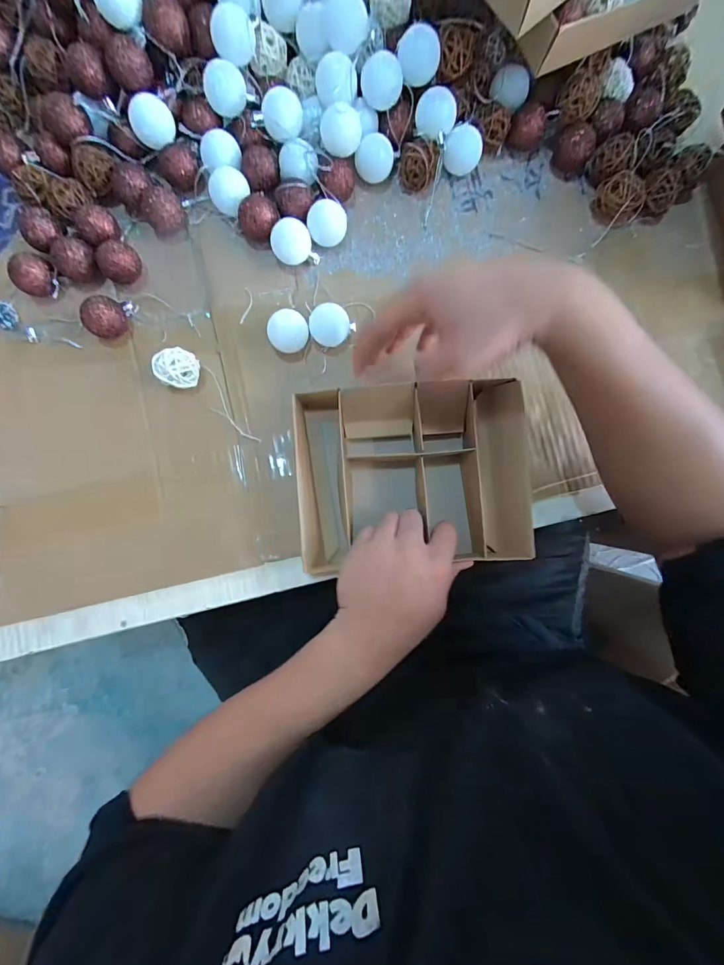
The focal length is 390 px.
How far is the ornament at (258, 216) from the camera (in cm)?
38.9
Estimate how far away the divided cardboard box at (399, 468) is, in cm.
37.9
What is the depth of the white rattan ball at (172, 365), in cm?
38.1
